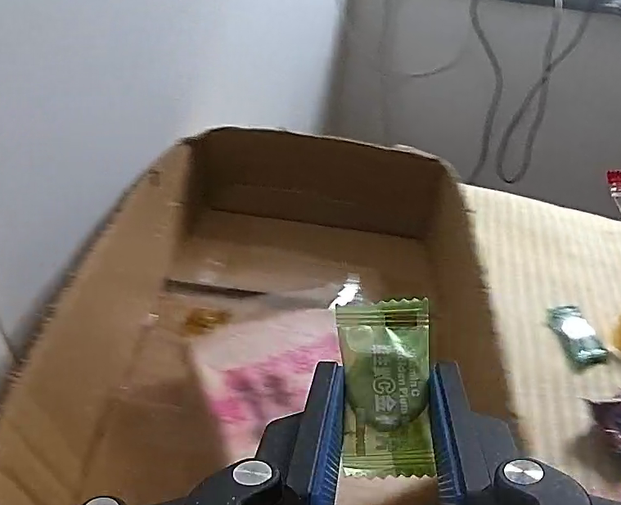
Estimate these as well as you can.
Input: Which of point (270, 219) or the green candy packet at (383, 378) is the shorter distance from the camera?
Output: The green candy packet at (383, 378).
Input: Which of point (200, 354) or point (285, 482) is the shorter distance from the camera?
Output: Point (285, 482).
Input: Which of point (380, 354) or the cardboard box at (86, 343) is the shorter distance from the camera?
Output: Point (380, 354).
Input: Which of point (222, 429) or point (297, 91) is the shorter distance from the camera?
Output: Point (222, 429).
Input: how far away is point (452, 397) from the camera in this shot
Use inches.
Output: 4.1 inches.
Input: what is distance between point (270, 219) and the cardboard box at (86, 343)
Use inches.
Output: 6.6 inches.
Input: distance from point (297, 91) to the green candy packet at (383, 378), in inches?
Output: 17.9 inches.
